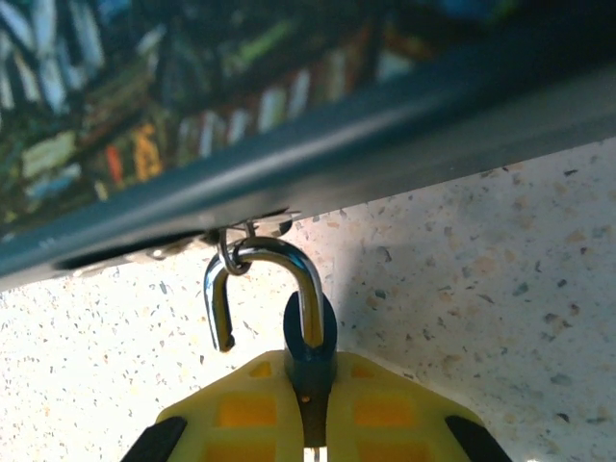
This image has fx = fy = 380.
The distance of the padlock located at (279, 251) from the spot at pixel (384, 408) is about 3.5 cm.
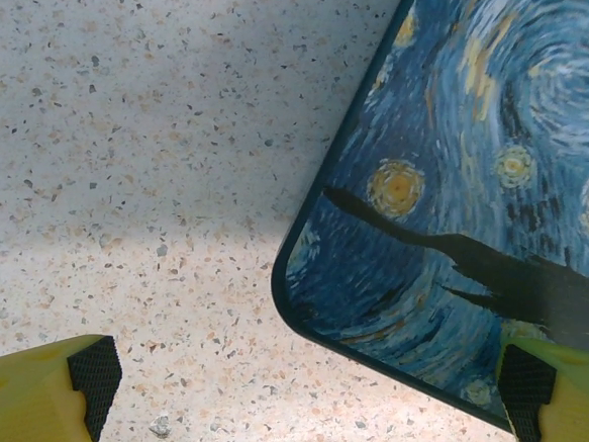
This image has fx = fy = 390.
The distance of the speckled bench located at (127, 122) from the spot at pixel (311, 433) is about 15.0 cm.
